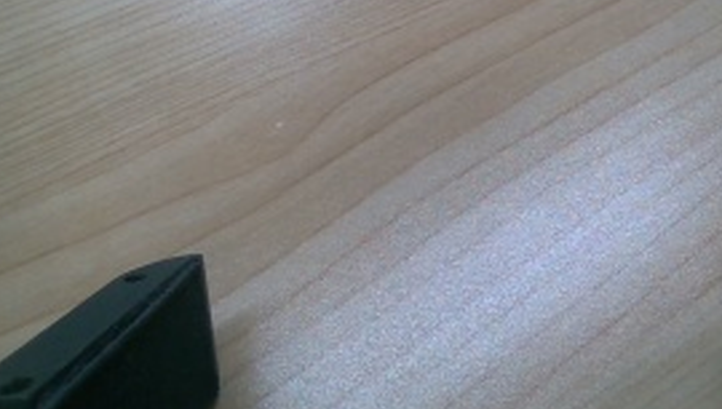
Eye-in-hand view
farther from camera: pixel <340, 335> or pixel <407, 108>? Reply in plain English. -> Checking pixel <340, 335> against pixel <407, 108>, the farther from the camera turns out to be pixel <407, 108>.
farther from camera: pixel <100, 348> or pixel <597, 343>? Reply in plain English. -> Checking pixel <100, 348> against pixel <597, 343>, the farther from the camera turns out to be pixel <597, 343>.
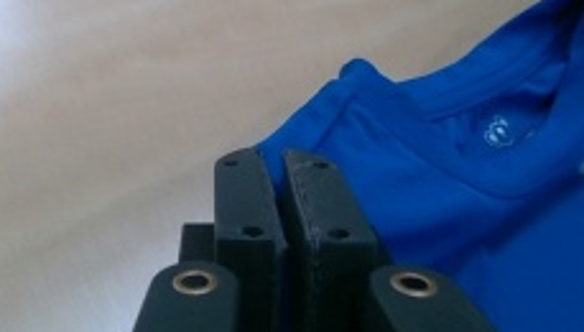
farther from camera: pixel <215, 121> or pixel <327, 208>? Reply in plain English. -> Checking pixel <215, 121> against pixel <327, 208>, the farther from the camera turns out to be pixel <215, 121>.
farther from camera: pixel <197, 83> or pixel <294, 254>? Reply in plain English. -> Checking pixel <197, 83> against pixel <294, 254>, the farther from the camera turns out to be pixel <197, 83>.
